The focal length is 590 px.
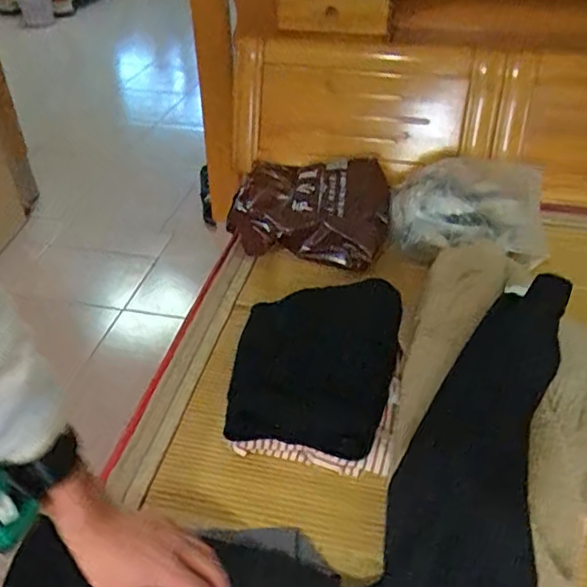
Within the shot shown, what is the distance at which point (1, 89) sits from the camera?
1.863m

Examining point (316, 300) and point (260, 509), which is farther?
point (316, 300)

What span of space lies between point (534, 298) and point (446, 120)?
56.5 cm

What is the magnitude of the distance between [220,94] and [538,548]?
1.227 metres

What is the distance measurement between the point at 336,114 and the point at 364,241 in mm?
336

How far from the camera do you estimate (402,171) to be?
1.295m

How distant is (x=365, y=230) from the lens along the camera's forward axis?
1.081m

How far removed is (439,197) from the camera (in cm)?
108.2

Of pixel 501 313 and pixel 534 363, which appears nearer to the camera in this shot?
pixel 534 363

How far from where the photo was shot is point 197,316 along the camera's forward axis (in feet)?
3.316

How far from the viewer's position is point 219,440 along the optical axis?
2.676 ft

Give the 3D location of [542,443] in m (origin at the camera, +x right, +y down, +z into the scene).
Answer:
(0.274, 0.165, 0.654)

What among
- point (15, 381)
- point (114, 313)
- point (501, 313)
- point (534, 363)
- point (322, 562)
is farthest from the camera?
point (114, 313)

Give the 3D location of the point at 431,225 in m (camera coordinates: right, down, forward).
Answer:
(0.249, -0.122, 1.073)

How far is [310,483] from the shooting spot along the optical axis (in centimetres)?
76.4

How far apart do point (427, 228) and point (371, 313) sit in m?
0.214

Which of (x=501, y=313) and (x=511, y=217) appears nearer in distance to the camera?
(x=501, y=313)

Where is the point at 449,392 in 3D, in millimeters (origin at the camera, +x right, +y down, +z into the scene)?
(205, 130, 781)

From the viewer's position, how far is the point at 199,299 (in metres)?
1.011

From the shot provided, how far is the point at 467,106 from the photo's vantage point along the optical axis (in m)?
1.291

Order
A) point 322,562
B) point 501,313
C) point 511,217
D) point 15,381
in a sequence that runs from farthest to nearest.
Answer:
point 511,217 > point 501,313 > point 322,562 > point 15,381

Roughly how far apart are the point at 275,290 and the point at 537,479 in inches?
26.19

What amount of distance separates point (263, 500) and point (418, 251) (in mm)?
539
